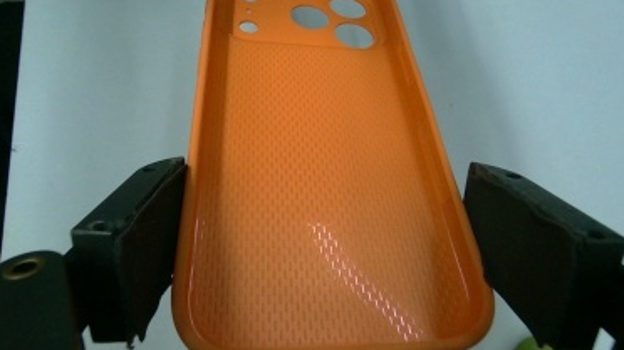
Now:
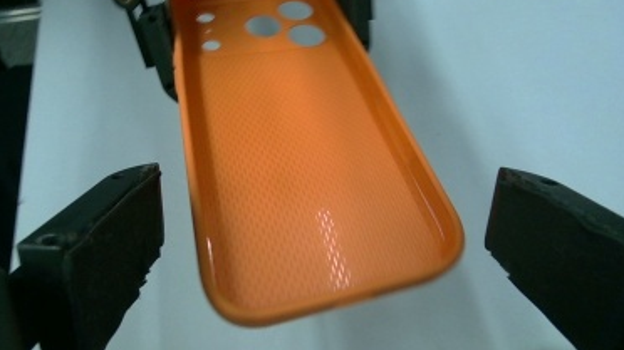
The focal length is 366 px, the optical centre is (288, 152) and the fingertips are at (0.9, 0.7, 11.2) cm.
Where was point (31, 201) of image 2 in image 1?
[23, 151]
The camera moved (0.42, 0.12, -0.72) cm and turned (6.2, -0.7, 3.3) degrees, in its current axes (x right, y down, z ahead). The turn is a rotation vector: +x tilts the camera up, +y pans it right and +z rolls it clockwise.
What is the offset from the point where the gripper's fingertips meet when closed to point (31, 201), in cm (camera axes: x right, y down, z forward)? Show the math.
Match in image 1: (23, 151)
Lens distortion: small
Corrected for the turn = (23, 151) rotated by (-6.2, 0.7, -3.3) degrees = (29, 206)
Disparity in y = 206 - 201 = 5 px, too small to triangulate
Depth ~ 21.2 cm
Right of the camera ~ -15.1 cm
Down from the camera ~ 2.9 cm
From the fingertips = (right, down, depth) - fingertips = (-15.1, 2.9, 21.2) - (0.9, 0.7, 11.2) = (-16.0, 2.2, 10.0) cm
Between the fingers? no
